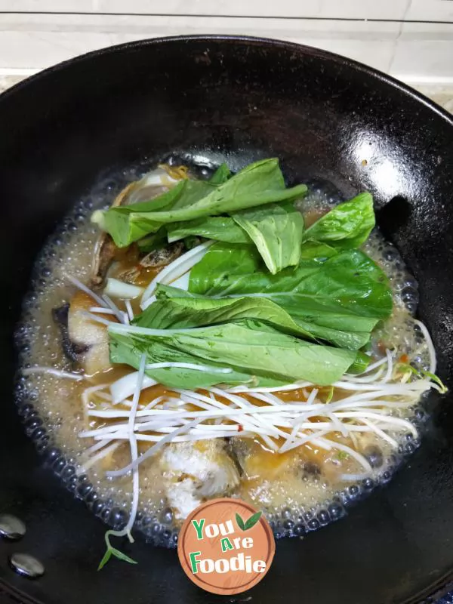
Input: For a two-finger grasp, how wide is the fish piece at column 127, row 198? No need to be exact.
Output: approximately 4 cm
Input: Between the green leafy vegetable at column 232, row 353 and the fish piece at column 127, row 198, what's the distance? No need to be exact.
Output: approximately 11 cm
